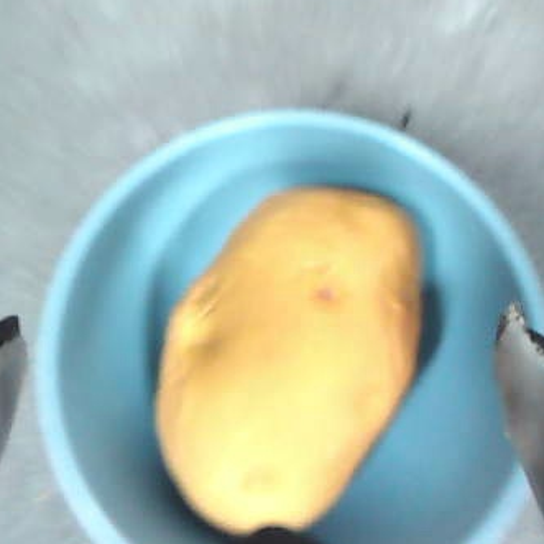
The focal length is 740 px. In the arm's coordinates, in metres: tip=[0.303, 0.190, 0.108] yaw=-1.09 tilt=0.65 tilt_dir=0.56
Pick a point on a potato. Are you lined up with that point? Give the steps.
Potato: pixel (293, 339)
Where the gripper would land, going straight down: (270, 353)
Error right in the image ≈ 0.005 m
Error up in the image ≈ 0.003 m
Image right, in the arm's axes = (cos(yaw), sin(yaw)) = (cos(-1.09), sin(-1.09)) = (0.462, -0.887)
Image up, in the arm's axes = (-sin(yaw), cos(yaw)) = (0.887, 0.462)
Move = error right · image right + error up · image up = 0.005 · (0.462, -0.887) + 0.003 · (0.887, 0.462) = (0.005, -0.003) m
New position = tip + move = (0.303, 0.190) + (0.005, -0.003) = (0.308, 0.187) m
Length of the move = √(0.005² + (-0.003)²) = 0.006 m
Lined up (within 0.02 m)? 0.006 < 0.02, so yes
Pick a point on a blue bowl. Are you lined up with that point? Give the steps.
Blue bowl: pixel (436, 492)
Where the gripper would land, going straight down: (270, 353)
Error right in the image ≈ 0.041 m
Error up in the image ≈ -0.033 m
Image right, in the arm's axes = (cos(yaw), sin(yaw)) = (cos(-1.09), sin(-1.09)) = (0.462, -0.887)
Image up, in the arm's axes = (-sin(yaw), cos(yaw)) = (0.887, 0.462)
Move = error right · image right + error up · image up = 0.041 · (0.462, -0.887) + (-0.033) · (0.887, 0.462) = (-0.010, -0.052) m
New position = tip + move = (0.303, 0.190) + (-0.010, -0.052) = (0.293, 0.138) m
Length of the move = √((-0.010)² + (-0.052)²) = 0.053 m
Lined up (within 0.02 m)? 0.053 ≥ 0.02, so no
